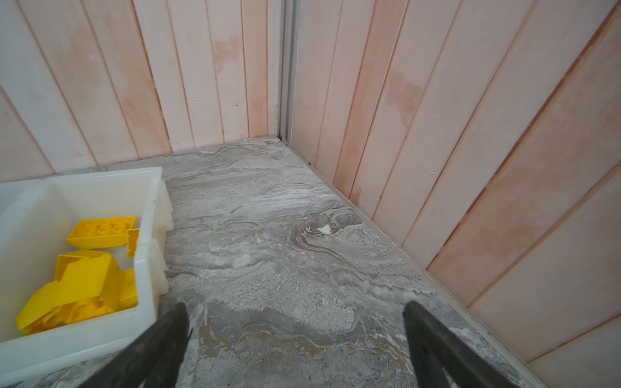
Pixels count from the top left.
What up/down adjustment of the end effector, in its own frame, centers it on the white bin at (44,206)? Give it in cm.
down 2.9 cm
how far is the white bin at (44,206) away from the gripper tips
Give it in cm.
around 29.7 cm
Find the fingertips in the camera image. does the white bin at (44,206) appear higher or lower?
higher
